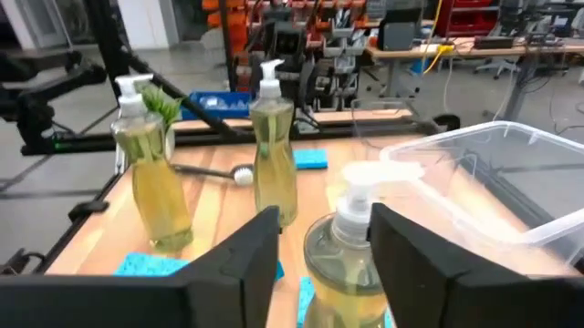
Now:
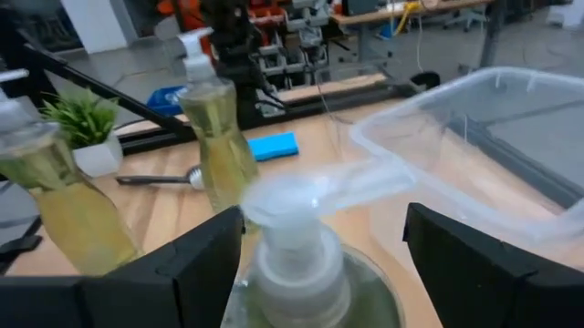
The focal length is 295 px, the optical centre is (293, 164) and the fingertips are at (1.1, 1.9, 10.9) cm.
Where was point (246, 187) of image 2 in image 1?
[289, 189]
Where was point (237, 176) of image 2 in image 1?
[282, 179]
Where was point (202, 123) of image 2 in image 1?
[262, 131]
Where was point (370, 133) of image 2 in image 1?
[395, 159]
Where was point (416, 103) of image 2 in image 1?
[436, 140]
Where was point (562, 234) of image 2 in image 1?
[519, 245]
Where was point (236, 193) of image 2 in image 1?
[278, 194]
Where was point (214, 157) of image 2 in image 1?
[267, 160]
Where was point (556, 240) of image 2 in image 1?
[516, 248]
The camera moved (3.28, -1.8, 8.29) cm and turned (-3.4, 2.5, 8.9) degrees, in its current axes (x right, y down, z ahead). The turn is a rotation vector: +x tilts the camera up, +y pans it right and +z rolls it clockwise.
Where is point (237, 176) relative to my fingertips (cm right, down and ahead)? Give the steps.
In image 1: (282, 179)
Lens distortion: small
With the camera's turn undone = (282, 179) rotated by (3.4, -2.5, -8.9) degrees = (270, 164)
Disparity in x = 270 - 237 = 33 px
Pixels from centre = 270 - 293 = -23 px
Depth = (focal length * move right - pixels from centre * move ahead) / disparity = (295 * 3.28 - (-23) * 8.29) / 33 = (967.6 - (-190.67)) / 33 = 1158.27 / 33 = 35.1 cm
Right of the camera = (x - centre x) * depth / focal length = (237 - 293) * 35.1 / 295 = -6.7 cm
Down from the camera = (y - centre y) * depth / focal length = (176 - 164) * 35.1 / 295 = 1.4 cm
Offset = (right, down, depth) - fingertips = (-6.7, 1.4, 35.1) - (1.1, 1.9, 10.9) = (-7.8, -0.5, 24.2) cm
Would closing now pinch that exact spot? no
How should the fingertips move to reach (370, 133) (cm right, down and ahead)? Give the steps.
In image 1: (395, 159)
Lens distortion: small
With the camera's turn undone = (395, 159) rotated by (3.4, -2.5, -8.9) degrees = (378, 127)
Disparity in x = 378 - 370 = 8 px, too small to triangulate
Estimated depth: about 31.6 cm
Right of the camera = (x - centre x) * depth / focal length = (370 - 293) * 31.6 / 295 = 8.2 cm
Down from the camera = (y - centre y) * depth / focal length = (133 - 164) * 31.6 / 295 = -3.3 cm
Offset = (right, down, depth) - fingertips = (8.2, -3.3, 31.6) - (1.1, 1.9, 10.9) = (7.1, -5.2, 20.7) cm
Would closing now pinch that exact spot? no
